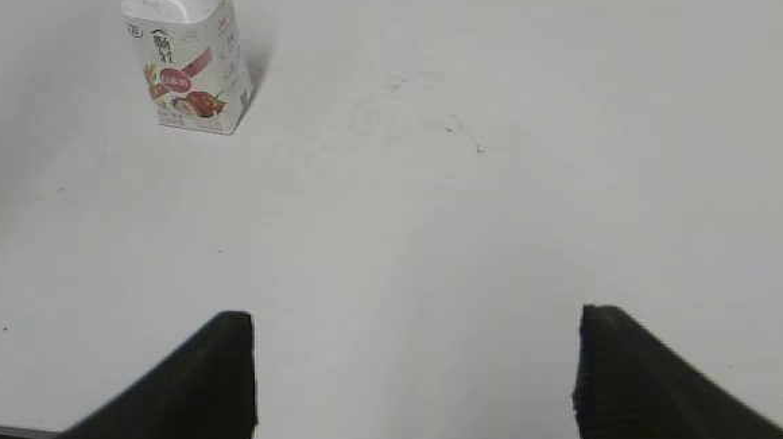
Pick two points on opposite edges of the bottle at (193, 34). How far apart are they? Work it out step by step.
Actual size ≈ 6.4 cm
Opposite edges: (133, 47), (236, 25)
Size in pixels = sqrt((236 - 133)^2 + (47 - 25)^2) = 105 px
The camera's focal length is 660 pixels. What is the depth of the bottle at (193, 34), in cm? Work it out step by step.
Distance = focal length * actual size / size in pixels = 660 * 6.4 / 105 = 40.2 cm
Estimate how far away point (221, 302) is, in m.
0.385
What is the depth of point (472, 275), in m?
0.403
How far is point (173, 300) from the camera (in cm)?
38.5
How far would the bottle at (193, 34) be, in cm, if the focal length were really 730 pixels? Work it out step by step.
Distance = focal length * actual size / size in pixels = 730 * 6.4 / 105 = 44.5 cm
